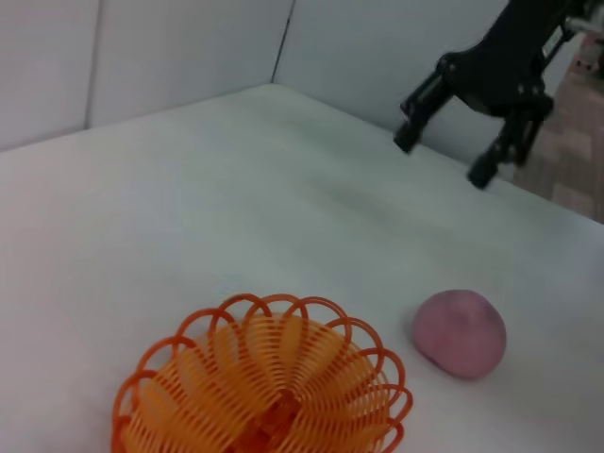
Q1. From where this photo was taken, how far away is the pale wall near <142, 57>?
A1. about 0.566 m

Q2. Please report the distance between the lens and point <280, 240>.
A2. about 0.479 m

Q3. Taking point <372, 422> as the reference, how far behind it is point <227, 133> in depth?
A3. about 0.344 m

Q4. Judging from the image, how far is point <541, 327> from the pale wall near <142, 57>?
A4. about 0.440 m

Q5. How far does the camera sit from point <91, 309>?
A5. about 0.349 m

